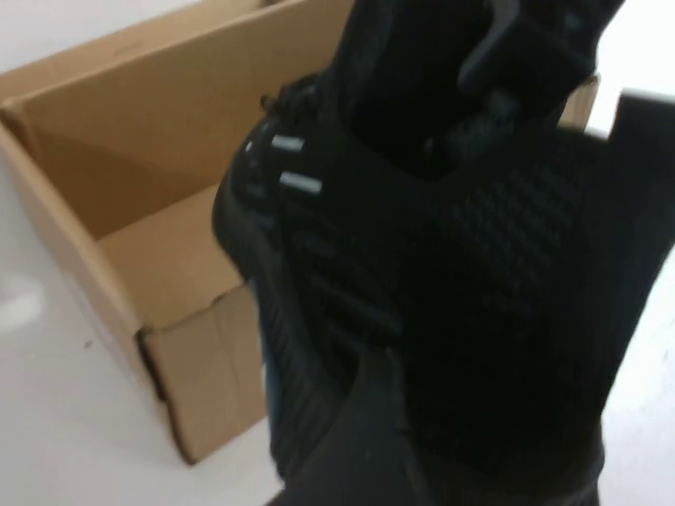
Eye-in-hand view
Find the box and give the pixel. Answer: (137, 210)
